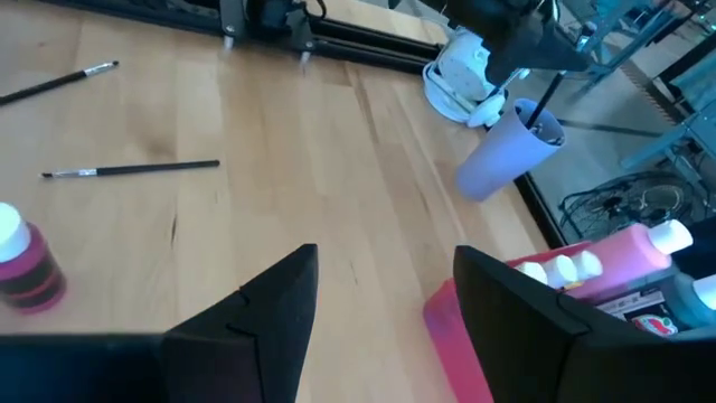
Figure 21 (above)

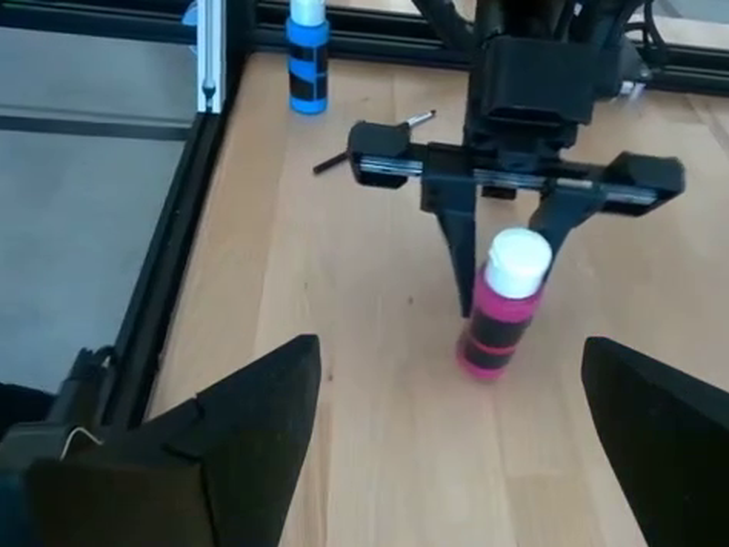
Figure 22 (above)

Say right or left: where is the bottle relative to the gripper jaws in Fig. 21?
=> right
